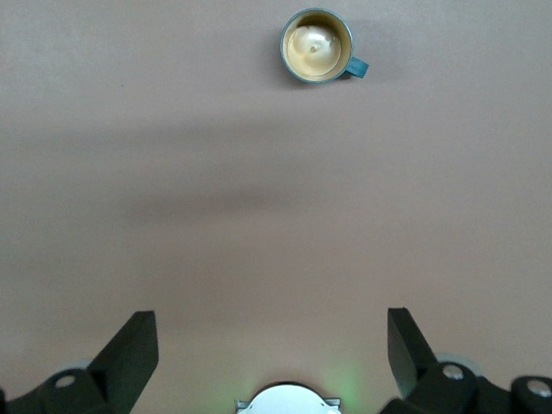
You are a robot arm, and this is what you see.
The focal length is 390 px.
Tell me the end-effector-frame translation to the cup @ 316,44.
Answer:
36 mm to the right, 189 mm up, 393 mm forward.
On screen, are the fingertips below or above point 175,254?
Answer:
Below.
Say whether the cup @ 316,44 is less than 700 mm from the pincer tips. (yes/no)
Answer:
Yes.
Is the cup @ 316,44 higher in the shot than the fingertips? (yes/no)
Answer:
Yes.
